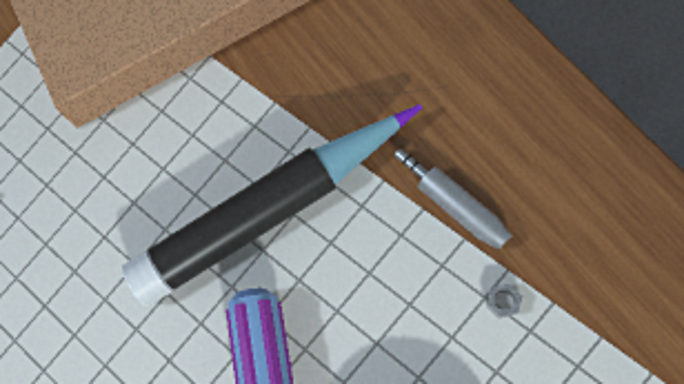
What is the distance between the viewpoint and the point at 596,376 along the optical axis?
242 millimetres

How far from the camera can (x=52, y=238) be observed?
0.271 meters

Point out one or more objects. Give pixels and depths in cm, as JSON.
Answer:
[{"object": "marker", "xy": [254, 211], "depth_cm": 25.0}, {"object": "plug", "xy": [458, 203], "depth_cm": 25.3}, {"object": "nut", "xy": [505, 289], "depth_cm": 24.7}]

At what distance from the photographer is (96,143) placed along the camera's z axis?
282 millimetres

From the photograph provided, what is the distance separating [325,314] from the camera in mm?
254

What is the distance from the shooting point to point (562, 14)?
1.010 meters

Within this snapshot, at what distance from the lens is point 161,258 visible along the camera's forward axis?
24.7cm
